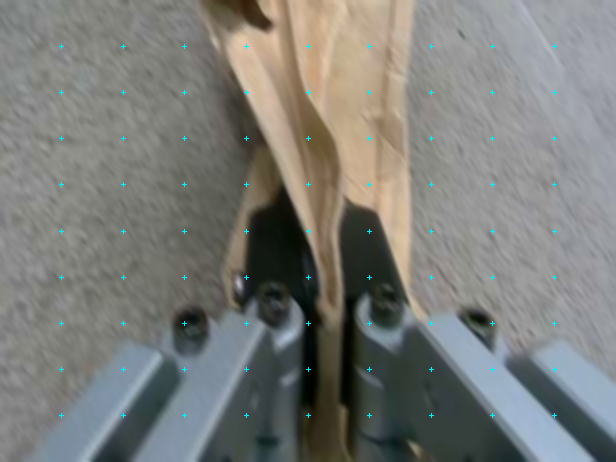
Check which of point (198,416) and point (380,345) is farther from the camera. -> point (380,345)
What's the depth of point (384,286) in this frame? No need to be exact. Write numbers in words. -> ten centimetres
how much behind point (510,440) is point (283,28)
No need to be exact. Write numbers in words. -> seven centimetres
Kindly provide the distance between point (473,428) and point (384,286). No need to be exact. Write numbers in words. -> four centimetres
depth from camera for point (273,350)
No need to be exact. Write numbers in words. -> nine centimetres
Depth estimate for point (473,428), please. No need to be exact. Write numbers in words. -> seven centimetres
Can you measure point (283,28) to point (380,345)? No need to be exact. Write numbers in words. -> eight centimetres
